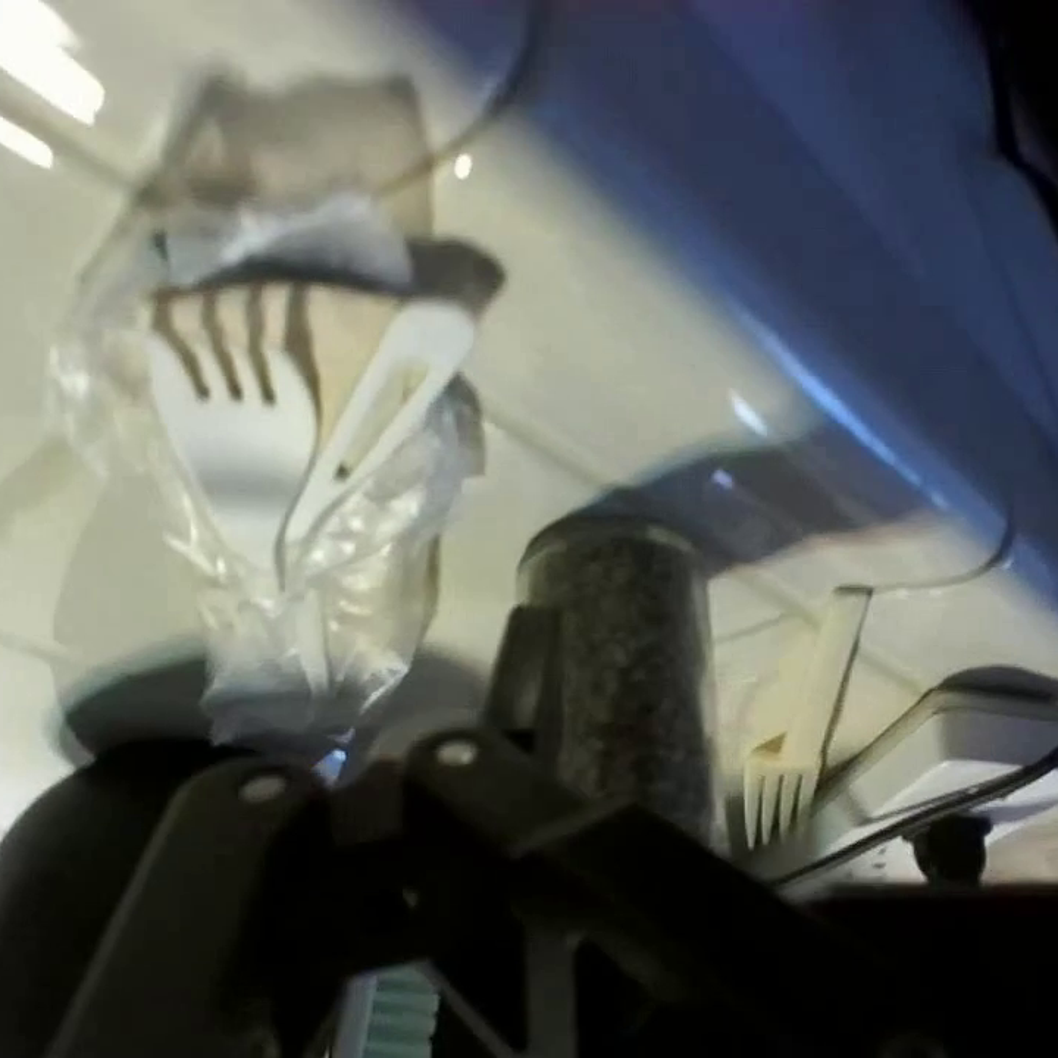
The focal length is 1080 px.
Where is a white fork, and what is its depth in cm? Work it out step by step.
Location: (241, 454)
Edge pixels: (170, 440), (317, 422)
Size in the image = √((317 − 170)² + (440 − 422)²) = 148 px
Physical size ≈ 2.6 cm
Distance from the camera = focal length × physical size / size in the image = 1080 × 2.6 / 148 = 19.0 cm
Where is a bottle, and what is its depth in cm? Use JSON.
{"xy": [639, 648], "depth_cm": 20.8}
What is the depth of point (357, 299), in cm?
16.0
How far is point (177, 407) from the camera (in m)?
0.177
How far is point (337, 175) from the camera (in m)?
0.146
